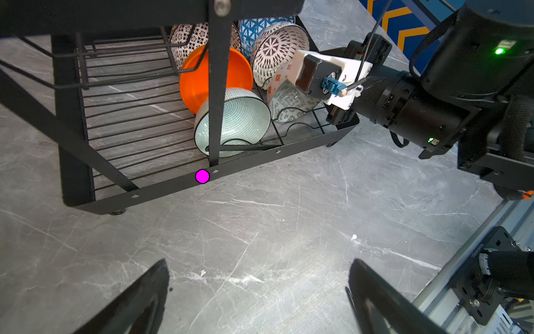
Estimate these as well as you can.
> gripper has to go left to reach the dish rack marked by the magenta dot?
yes
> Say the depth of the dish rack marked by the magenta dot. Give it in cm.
26.0 cm
